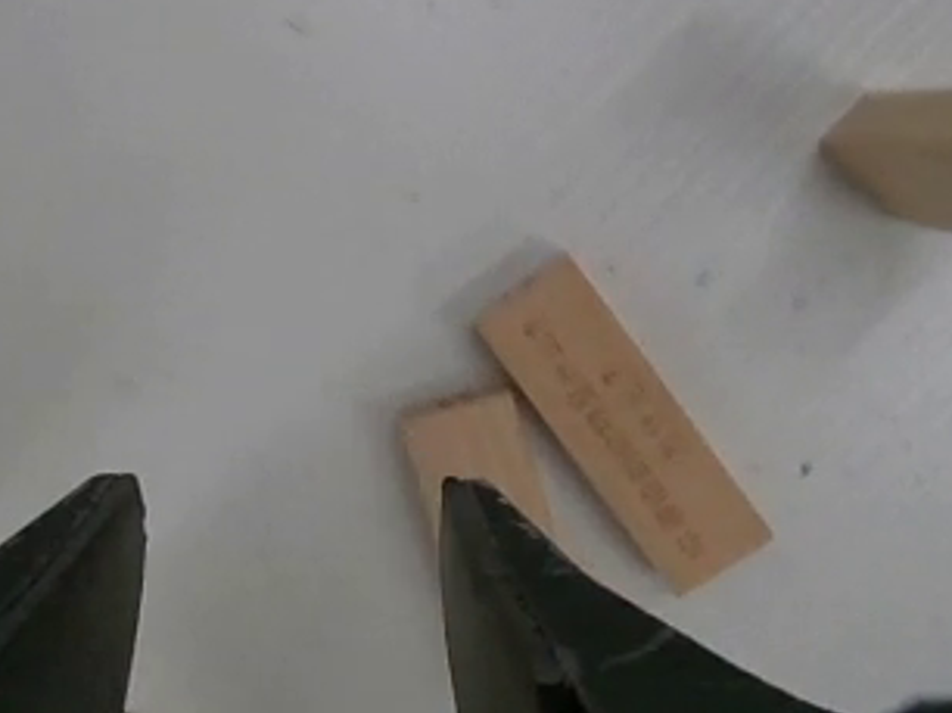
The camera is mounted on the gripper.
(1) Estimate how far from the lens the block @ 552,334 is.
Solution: 25.4 centimetres
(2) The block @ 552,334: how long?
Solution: 7.5 centimetres
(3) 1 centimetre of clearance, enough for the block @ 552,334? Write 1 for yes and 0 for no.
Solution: 0
